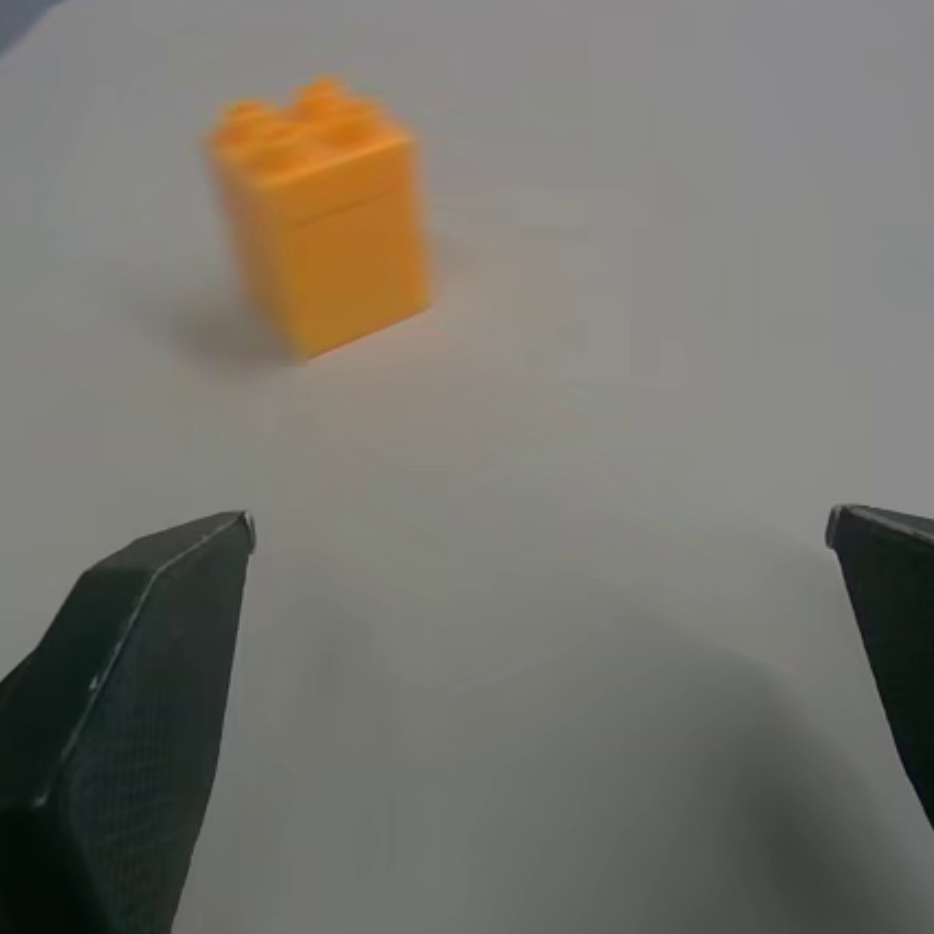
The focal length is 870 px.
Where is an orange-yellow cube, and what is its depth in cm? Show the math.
Pixel: (319, 187)
Opposite edges: (296, 103), (363, 335)
Size in the image = sqrt((363 - 296)^2 + (335 - 103)^2) = 241 px
Physical size: about 4.6 cm
Depth = focal length * physical size / size in the image = 870 * 4.6 / 241 = 16.6 cm
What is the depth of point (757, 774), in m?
0.09
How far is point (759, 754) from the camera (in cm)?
8.8
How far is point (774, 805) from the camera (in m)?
0.09
